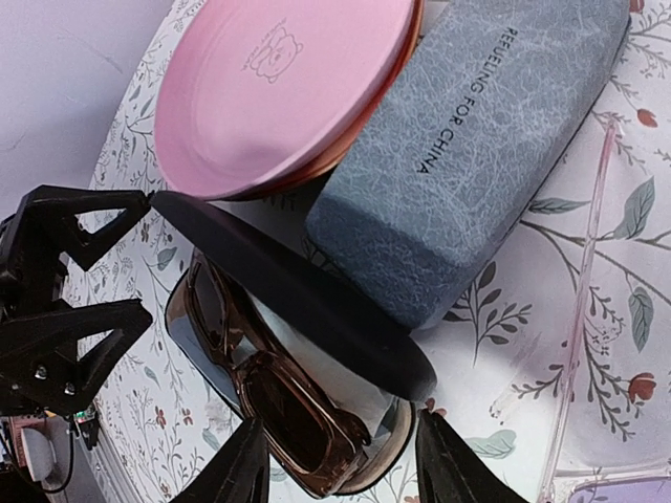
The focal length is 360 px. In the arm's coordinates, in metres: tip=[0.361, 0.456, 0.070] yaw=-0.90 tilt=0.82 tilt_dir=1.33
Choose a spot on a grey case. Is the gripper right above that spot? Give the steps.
Grey case: pixel (446, 167)
Spot straight below the gripper: (393, 405)
Error right in the image ≈ 0.027 m
Error up in the image ≈ 0.081 m
Image right, in the arm's axes = (cos(yaw), sin(yaw)) = (cos(-0.90), sin(-0.90)) = (0.622, -0.783)
Image up, in the arm's axes = (-sin(yaw), cos(yaw)) = (0.783, 0.622)
Move = error right × image right + error up × image up = 0.027 × (0.622, -0.783) + 0.081 × (0.783, 0.622) = (0.080, 0.029) m
Goal = tip + move = (0.361, 0.456) + (0.080, 0.029) = (0.441, 0.485) m
Distance to move = √(0.080² + 0.029²) = 0.085 m
Lined up (within 0.02 m)? 0.085 ≥ 0.02, so no
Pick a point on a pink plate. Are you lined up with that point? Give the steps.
Pink plate: pixel (268, 79)
Spot straight below the gripper: (393, 405)
Error right in the image ≈ -0.072 m
Error up in the image ≈ 0.170 m
Image right, in the arm's axes = (cos(yaw), sin(yaw)) = (cos(-0.90), sin(-0.90)) = (0.622, -0.783)
Image up, in the arm's axes = (-sin(yaw), cos(yaw)) = (0.783, 0.622)
Move = error right × image right + error up × image up = -0.072 × (0.622, -0.783) + 0.170 × (0.783, 0.622) = (0.088, 0.162) m
Goal = tip + move = (0.361, 0.456) + (0.088, 0.162) = (0.449, 0.618) m
Distance to move = √(0.088² + 0.162²) = 0.184 m
Lined up (within 0.02 m)? 0.184 ≥ 0.02, so no
